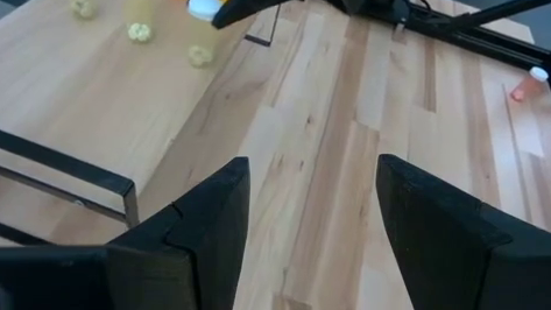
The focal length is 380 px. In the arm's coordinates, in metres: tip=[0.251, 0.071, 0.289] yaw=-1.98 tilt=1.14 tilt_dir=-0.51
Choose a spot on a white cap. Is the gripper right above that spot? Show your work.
White cap: at (203, 5)
Going straight down, the gripper lands: below the image
Offset right in the image ≈ -0.056 m
Offset up in the image ≈ 0.213 m
Image right, in the arm's axes = (cos(yaw), sin(yaw)) = (cos(-1.98), sin(-1.98)) = (-0.398, -0.917)
Image up, in the arm's axes = (-sin(yaw), cos(yaw)) = (0.917, -0.398)
Move = offset right × image right + offset up × image up = -0.056 × (-0.398, -0.917) + 0.213 × (0.917, -0.398) = (0.218, -0.033) m
Goal = tip + move = (0.251, 0.071) + (0.218, -0.033) = (0.469, 0.038) m
Distance to move = √(0.218² + (-0.033)²) = 0.220 m
Lined up (within 0.02 m)? 0.220 ≥ 0.02, so no
